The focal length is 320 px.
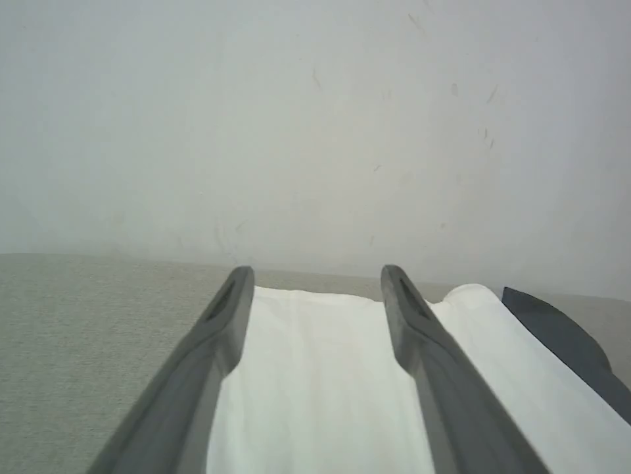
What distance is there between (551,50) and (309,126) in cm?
37.0

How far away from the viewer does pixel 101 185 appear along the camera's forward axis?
47.9cm

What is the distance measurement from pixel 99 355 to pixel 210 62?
351 millimetres

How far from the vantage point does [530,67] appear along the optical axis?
0.451 m

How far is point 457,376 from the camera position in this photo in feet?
0.212

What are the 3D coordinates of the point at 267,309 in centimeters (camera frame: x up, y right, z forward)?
(-7.5, -5.0, 34.2)

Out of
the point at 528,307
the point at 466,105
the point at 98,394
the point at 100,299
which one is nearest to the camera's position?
the point at 98,394

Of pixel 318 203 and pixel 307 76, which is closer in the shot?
pixel 307 76

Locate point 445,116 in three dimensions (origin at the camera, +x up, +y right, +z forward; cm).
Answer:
(18.1, 19.6, 47.7)

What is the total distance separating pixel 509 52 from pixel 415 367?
529 mm

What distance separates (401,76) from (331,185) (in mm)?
186

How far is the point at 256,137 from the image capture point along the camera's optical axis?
46.5 cm

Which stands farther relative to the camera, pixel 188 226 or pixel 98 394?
pixel 188 226

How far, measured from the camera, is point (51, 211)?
491mm

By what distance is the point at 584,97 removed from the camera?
48.1 cm

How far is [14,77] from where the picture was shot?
39.6 cm

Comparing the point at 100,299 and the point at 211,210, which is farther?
the point at 211,210

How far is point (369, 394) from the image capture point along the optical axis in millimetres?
260

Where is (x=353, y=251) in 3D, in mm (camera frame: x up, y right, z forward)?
(-28, 68, 584)

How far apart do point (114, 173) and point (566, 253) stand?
0.842 m

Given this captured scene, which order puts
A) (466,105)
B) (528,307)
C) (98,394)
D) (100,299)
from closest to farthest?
1. (98,394)
2. (100,299)
3. (528,307)
4. (466,105)

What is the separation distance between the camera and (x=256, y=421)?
22.8 centimetres

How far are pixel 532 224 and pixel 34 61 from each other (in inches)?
31.86
